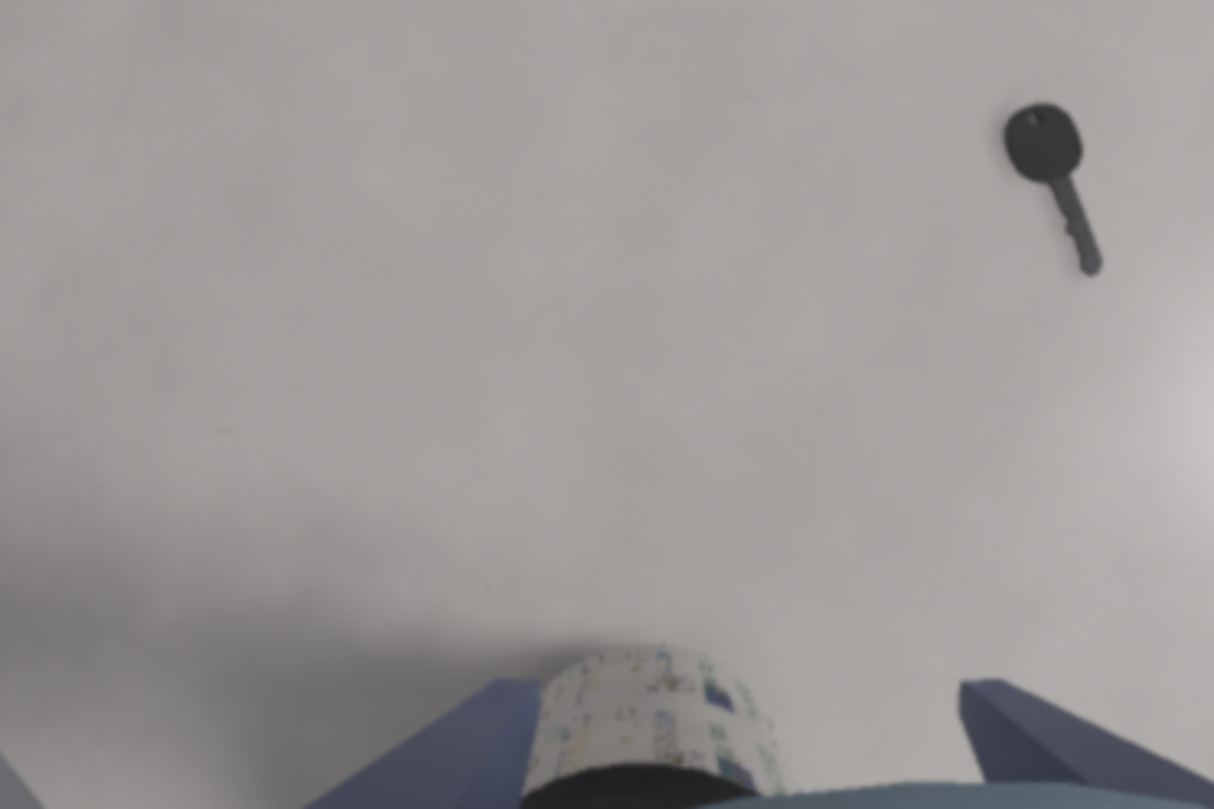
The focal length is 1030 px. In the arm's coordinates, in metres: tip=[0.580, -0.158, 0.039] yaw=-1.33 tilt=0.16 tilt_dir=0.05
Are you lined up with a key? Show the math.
Key: at (1052, 167)
Going straight down, the gripper lands at: (710, 583)
Error right in the image: about 0.097 m
Error up in the image: about 0.117 m
Image right, in the arm's axes = (cos(yaw), sin(yaw)) = (cos(-1.33), sin(-1.33)) = (0.238, -0.971)
Image up, in the arm's axes = (-sin(yaw), cos(yaw)) = (0.971, 0.238)
Move = error right * image right + error up * image up = 0.097 * (0.238, -0.971) + 0.117 * (0.971, 0.238) = (0.137, -0.066) m
New position = tip + move = (0.580, -0.158) + (0.137, -0.066) = (0.717, -0.224) m
Distance to move = sqrt(0.137^2 + (-0.066)^2) = 0.152 m
Lined up (within 0.02 m)? 0.152 >= 0.02, so no
